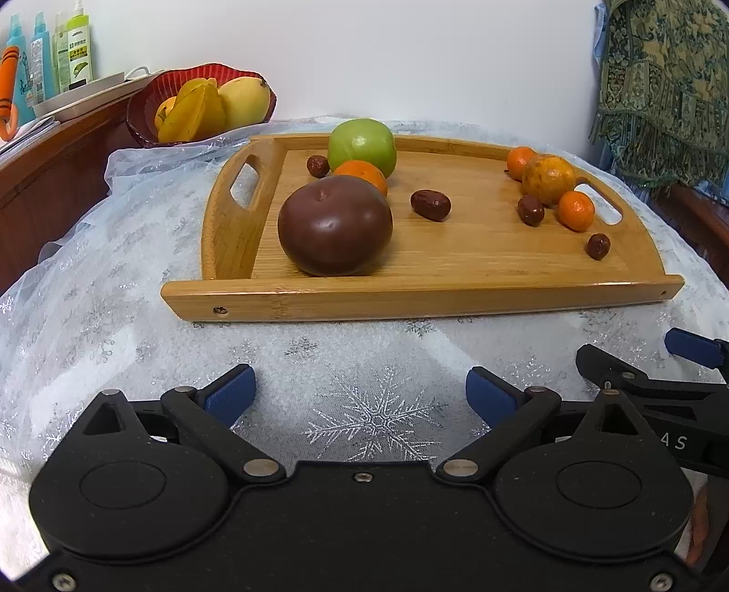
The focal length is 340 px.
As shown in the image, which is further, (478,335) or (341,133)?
(341,133)

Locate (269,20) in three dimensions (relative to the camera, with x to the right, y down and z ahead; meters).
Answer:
(-0.173, -0.494, 0.471)

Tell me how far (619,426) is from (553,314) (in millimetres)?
138

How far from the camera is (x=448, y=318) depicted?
19.1cm

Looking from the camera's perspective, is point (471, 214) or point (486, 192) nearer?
point (471, 214)

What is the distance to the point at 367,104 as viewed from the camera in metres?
0.603

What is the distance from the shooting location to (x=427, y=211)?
244mm

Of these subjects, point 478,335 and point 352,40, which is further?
point 352,40

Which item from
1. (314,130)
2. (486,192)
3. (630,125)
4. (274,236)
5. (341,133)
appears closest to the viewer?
(274,236)

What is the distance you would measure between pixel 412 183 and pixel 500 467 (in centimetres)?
26.9

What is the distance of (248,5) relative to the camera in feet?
1.451

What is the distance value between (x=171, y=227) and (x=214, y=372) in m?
0.151

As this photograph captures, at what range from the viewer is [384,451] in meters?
0.135

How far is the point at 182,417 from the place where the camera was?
0.076 meters

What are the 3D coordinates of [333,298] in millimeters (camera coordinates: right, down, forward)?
(-14, 5, 165)

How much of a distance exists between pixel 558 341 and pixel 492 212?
0.424 feet

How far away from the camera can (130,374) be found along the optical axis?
5.90 inches

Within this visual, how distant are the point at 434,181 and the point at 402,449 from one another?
243 mm

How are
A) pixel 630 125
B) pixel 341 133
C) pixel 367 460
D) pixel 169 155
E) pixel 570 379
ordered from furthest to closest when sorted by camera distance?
pixel 630 125 → pixel 169 155 → pixel 341 133 → pixel 570 379 → pixel 367 460

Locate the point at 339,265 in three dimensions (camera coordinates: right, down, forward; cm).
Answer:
(-1.2, -1.1, 17.8)

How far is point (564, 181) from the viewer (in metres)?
0.260

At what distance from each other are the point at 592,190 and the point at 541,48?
1.485 ft

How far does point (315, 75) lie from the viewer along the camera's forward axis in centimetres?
55.6
